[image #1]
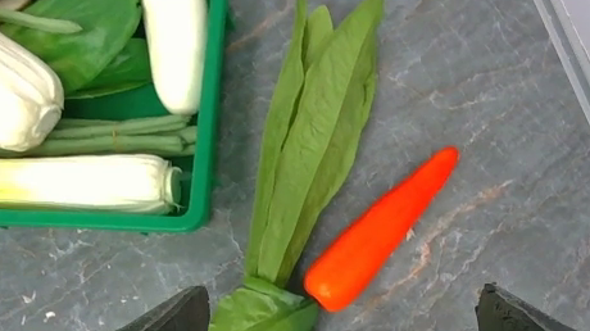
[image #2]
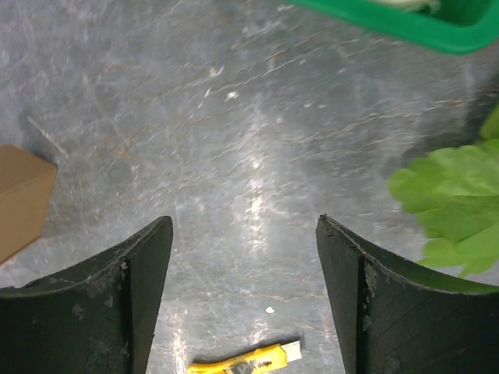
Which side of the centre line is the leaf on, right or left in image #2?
right

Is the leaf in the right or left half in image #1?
left

